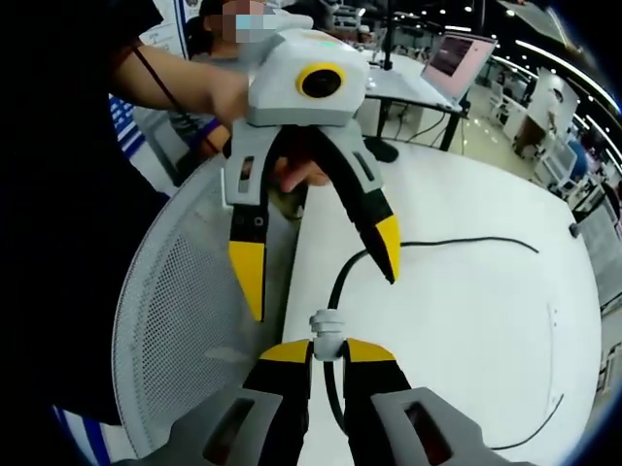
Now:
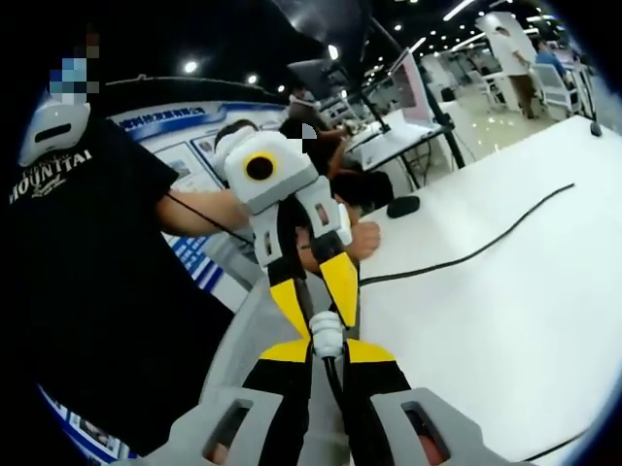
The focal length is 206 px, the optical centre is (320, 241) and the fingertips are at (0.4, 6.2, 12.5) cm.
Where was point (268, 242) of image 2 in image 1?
[247, 169]
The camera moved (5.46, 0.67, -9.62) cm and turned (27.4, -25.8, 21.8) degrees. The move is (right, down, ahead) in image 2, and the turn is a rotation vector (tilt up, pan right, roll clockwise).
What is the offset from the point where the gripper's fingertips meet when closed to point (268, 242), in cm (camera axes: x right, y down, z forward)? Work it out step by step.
Match in image 1: (247, 169)
Lens distortion: small
Without the rotation = (247, 169) rotated by (-27.4, 25.8, -21.8) degrees = (342, 283)
Shift in x = 342 - 268 = 74 px
Pixels from centre = 342 - 320 = 22 px
Depth = (focal length * move right - pixels from centre * move ahead) / shift = (206 * 5.46 - 22 * (-9.62)) / 74 = (1124.76 - (-211.64)) / 74 = 1336.4 / 74 = 18.1 cm
Right of the camera = (x - centre x) * depth / focal length = (268 - 320) * 18.1 / 206 = -4.6 cm
Down from the camera = (y - centre y) * depth / focal length = (242 - 241) * 18.1 / 206 = 0.1 cm
Offset = (right, down, depth) - fingertips = (-4.6, 0.1, 18.1) - (0.4, 6.2, 12.5) = (-5.0, -6.1, 5.6) cm
Between the fingers? no
